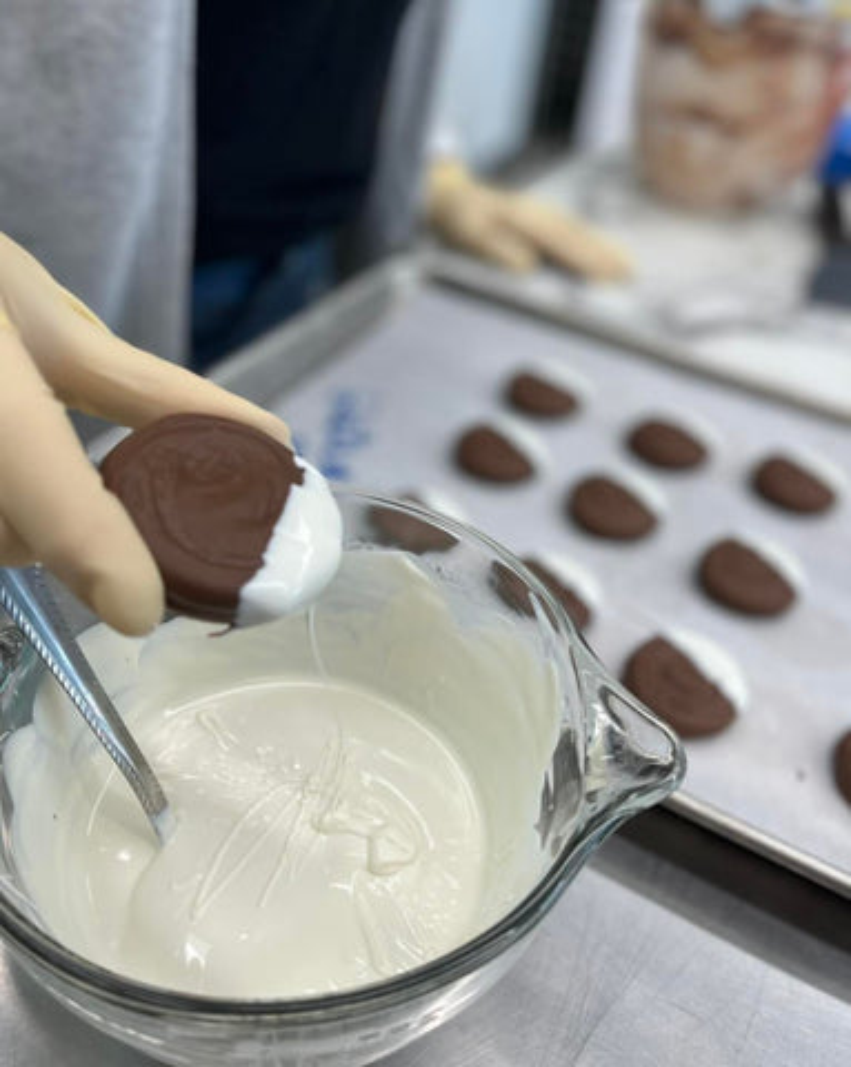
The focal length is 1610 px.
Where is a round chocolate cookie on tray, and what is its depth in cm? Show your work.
Location: (227, 516)
Edge pixels: (125, 439), (321, 590)
Size in pixels = √((321 - 125)² + (590 - 439)²) = 247 px
True size ≈ 5.0 cm
Distance from the camera = focal length · true size / size in pixels = 1610 · 5.0 / 247 = 32.6 cm
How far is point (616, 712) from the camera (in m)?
0.367
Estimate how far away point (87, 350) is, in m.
0.350
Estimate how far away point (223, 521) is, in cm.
32.5
